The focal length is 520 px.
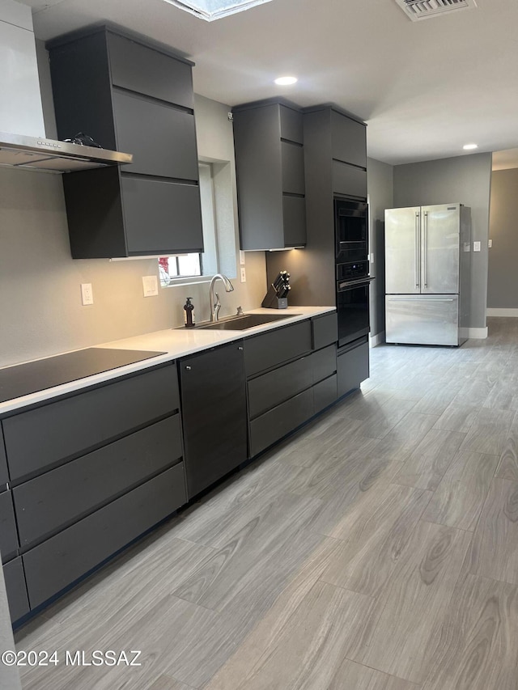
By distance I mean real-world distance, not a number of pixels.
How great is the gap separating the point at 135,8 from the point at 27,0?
44 cm

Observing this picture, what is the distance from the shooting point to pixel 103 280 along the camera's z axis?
9.45ft

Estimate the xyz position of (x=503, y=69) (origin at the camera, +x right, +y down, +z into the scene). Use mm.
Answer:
(1550, -1748, 3330)

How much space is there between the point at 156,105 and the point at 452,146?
4284 millimetres

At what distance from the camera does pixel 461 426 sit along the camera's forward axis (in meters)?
3.78

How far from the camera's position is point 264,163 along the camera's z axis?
12.5ft

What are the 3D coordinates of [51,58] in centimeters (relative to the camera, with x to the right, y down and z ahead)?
(-102, -141, 258)

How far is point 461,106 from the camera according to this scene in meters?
4.20

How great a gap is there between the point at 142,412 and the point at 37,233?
3.31ft

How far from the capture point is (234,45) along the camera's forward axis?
2.72 meters

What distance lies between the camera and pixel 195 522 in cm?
262

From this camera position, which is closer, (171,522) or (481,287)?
(171,522)

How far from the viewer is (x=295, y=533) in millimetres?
2490

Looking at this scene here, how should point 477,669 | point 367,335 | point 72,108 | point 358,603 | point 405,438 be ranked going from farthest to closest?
point 367,335
point 405,438
point 72,108
point 358,603
point 477,669

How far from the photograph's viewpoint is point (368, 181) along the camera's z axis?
6.36 metres

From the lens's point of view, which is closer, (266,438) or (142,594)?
(142,594)

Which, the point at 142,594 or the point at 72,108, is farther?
the point at 72,108

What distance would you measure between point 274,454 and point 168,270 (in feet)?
4.80

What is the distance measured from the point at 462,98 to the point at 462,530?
3.17 metres

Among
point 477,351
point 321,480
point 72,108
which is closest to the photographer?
point 72,108

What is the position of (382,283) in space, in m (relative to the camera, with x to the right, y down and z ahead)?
(1.65, -0.82, 7.01)

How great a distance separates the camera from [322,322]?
4012 mm

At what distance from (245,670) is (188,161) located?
8.11 feet
